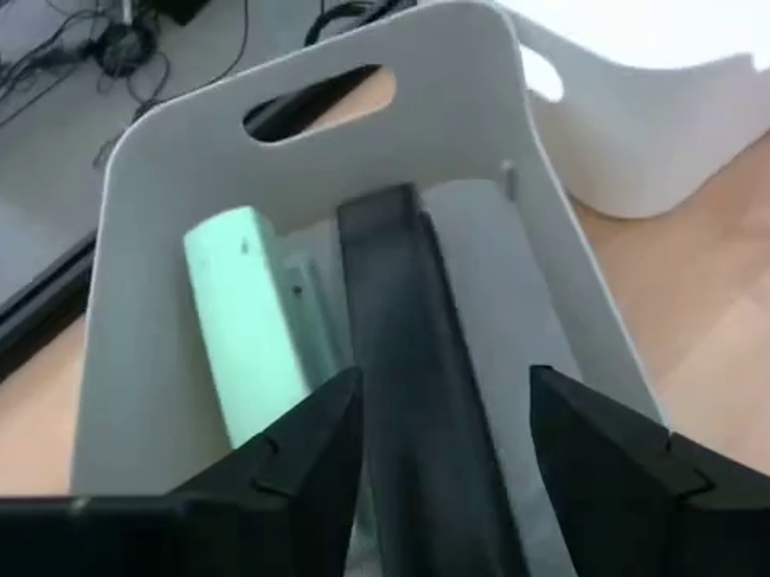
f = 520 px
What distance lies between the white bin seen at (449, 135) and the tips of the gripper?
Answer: About 12.6cm
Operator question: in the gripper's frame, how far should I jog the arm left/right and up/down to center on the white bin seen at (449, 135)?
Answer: Right by 1.1cm, up by 4.4cm
